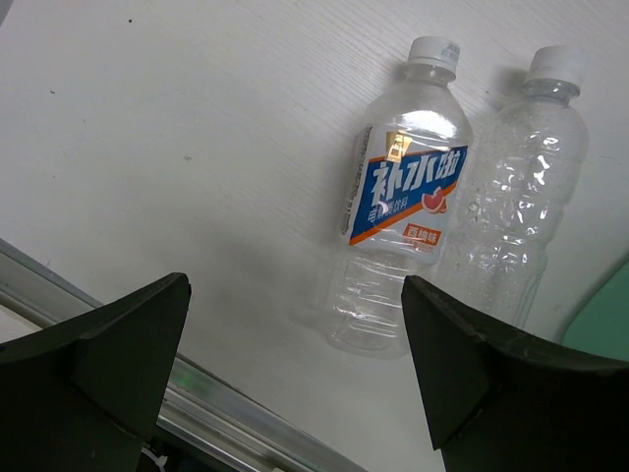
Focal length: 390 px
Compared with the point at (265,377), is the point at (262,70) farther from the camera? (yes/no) No.
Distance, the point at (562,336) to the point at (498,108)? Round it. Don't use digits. Eighteen centimetres.
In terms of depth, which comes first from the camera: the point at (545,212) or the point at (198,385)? The point at (545,212).
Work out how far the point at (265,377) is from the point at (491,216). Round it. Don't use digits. Twenty-one centimetres.
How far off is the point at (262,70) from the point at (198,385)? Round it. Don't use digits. Twenty-five centimetres.
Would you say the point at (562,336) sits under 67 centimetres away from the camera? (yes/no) Yes.
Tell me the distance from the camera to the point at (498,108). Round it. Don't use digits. Twenty-seven centimetres.
